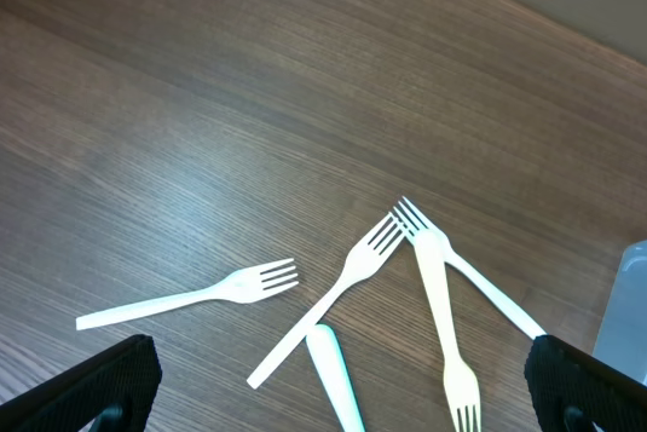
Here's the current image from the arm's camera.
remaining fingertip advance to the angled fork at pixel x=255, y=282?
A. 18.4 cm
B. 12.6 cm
A. 18.4 cm
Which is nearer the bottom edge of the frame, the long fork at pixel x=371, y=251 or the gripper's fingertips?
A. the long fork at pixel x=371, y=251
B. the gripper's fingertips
B. the gripper's fingertips
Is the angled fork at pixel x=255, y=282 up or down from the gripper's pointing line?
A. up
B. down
B. down
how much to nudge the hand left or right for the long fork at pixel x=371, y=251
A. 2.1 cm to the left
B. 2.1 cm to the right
B. 2.1 cm to the right
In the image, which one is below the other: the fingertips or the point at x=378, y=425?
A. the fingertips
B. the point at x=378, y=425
B. the point at x=378, y=425
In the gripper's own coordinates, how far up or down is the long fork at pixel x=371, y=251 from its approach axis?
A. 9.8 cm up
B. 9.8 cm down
B. 9.8 cm down
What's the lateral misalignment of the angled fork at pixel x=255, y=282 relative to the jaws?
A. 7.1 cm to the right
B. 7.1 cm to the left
B. 7.1 cm to the left
